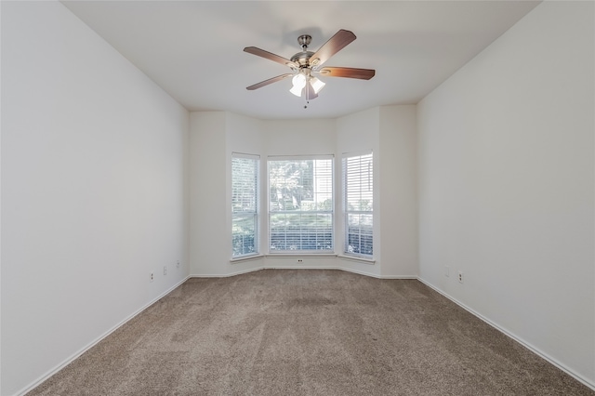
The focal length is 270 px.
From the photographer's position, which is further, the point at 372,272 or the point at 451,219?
the point at 372,272

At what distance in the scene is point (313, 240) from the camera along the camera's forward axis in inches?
190

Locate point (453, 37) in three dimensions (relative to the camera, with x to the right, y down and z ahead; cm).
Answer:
(142, -146, 242)

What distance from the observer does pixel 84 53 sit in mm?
2205

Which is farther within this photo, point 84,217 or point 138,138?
point 138,138

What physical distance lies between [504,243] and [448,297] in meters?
1.20

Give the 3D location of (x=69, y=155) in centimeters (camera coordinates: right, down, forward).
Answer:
(-177, -33, 205)

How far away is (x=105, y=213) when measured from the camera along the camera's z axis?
2.43 meters

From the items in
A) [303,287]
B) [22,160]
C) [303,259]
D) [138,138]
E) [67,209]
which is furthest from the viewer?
[303,259]

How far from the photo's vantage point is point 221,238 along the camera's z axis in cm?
431

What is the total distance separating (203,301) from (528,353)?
318 centimetres

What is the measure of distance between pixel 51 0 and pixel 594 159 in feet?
12.6

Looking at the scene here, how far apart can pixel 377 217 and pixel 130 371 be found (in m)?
3.52

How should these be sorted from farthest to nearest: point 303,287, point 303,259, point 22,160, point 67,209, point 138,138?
point 303,259, point 303,287, point 138,138, point 67,209, point 22,160

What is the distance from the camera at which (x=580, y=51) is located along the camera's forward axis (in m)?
1.76

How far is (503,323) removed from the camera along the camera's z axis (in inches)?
94.9

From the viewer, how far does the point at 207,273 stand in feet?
14.1

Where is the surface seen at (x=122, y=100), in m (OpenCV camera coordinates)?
(-1.78, -0.99, 2.70)

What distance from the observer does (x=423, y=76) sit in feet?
10.5

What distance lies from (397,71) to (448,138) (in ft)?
3.43

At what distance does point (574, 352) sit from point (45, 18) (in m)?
4.33

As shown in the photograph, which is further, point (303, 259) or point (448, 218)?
point (303, 259)

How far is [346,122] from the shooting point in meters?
4.62
